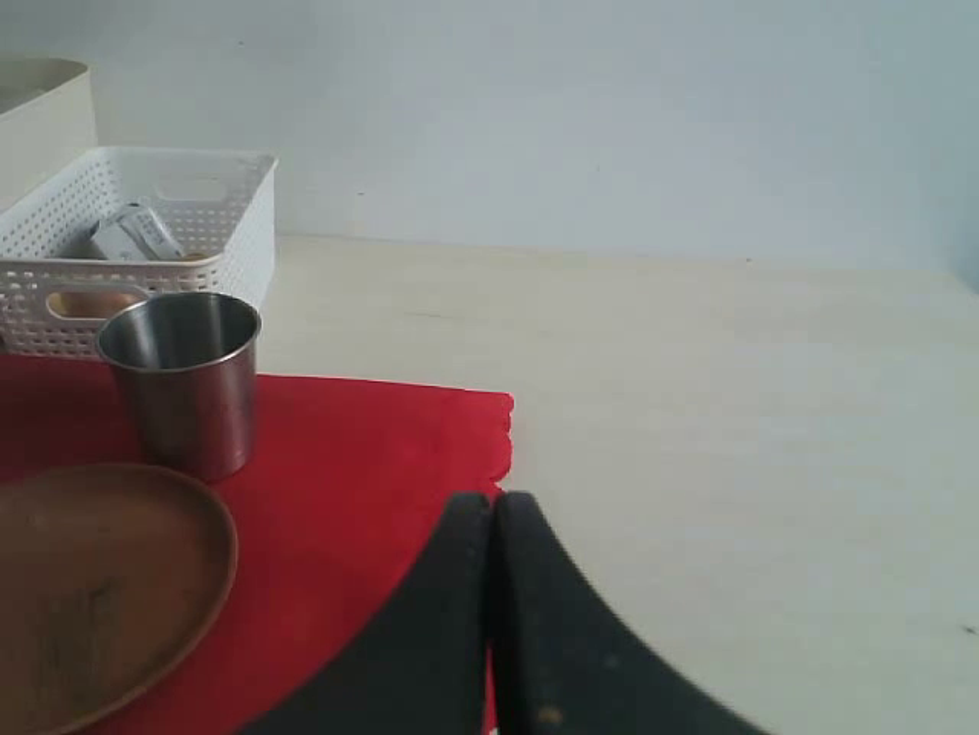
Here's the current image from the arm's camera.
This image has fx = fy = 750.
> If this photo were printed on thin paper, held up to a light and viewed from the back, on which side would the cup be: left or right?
right
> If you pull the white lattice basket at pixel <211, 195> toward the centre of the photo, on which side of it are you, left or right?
right
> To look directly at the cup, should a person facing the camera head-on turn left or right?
right
